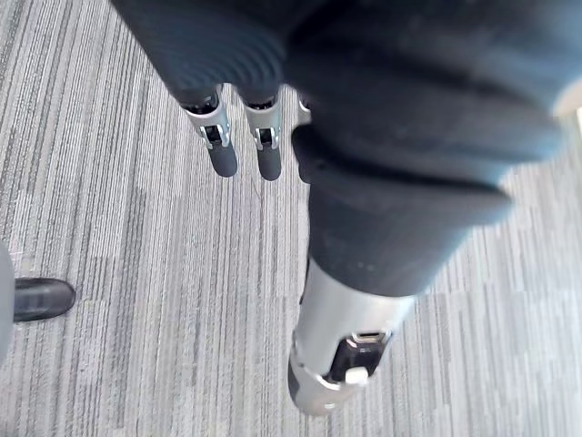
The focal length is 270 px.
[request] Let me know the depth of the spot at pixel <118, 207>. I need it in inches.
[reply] 20.4 in
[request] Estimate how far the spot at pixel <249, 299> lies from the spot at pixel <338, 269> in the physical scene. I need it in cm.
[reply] 59.4 cm
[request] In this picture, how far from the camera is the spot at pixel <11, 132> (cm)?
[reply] 45.1 cm
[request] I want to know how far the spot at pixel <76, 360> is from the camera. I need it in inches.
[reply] 18.2 in
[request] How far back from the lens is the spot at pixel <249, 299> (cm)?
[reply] 62.8 cm
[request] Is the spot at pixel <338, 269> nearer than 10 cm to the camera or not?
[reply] Yes
